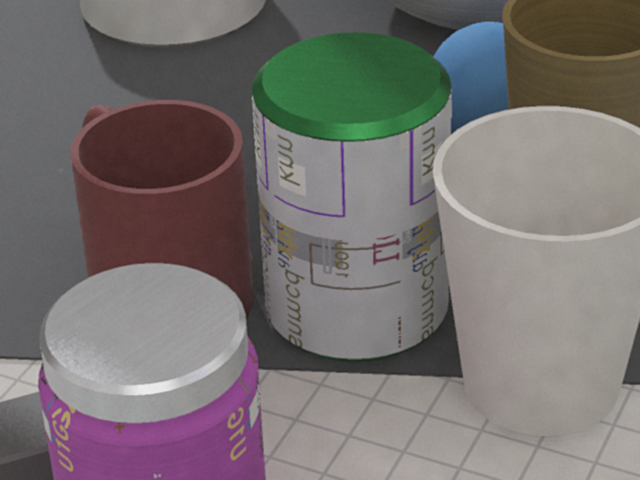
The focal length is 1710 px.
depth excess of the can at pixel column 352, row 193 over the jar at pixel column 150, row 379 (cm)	11
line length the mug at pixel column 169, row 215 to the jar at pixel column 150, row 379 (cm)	14
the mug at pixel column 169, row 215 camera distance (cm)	64
